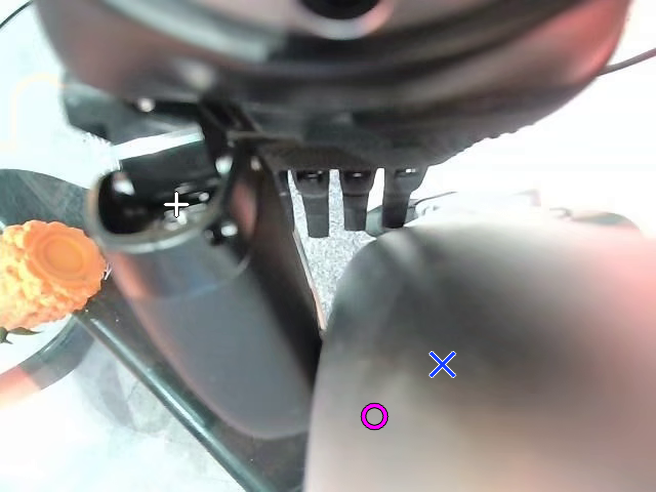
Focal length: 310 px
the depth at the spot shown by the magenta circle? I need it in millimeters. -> 66 millimetres.
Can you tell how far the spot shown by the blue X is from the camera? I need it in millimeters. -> 67 millimetres.
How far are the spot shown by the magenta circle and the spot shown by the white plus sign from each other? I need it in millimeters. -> 58 millimetres.
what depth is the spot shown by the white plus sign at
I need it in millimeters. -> 54 millimetres.
